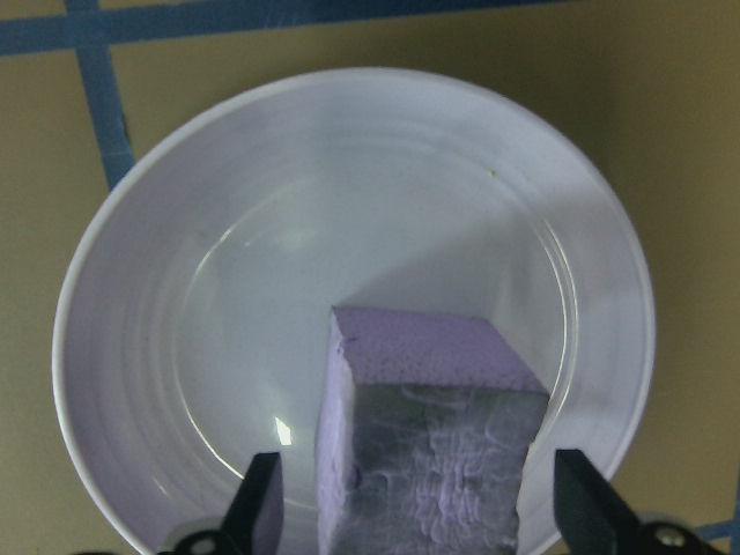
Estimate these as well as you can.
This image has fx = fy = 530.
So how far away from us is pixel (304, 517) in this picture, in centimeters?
~21.4 centimeters
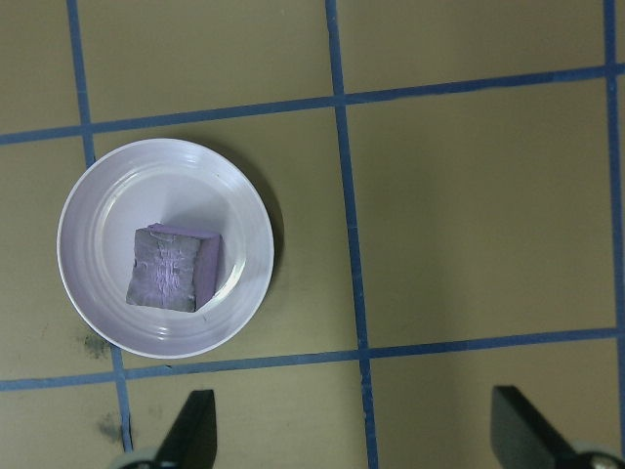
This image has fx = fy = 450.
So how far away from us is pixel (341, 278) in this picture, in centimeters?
~45.4 centimeters
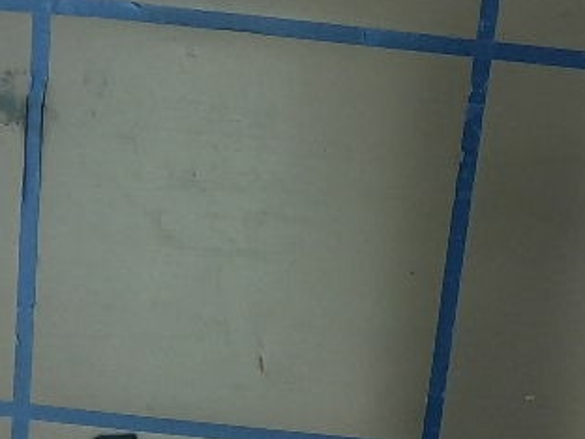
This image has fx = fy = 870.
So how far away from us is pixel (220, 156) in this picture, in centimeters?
~48.4 centimeters
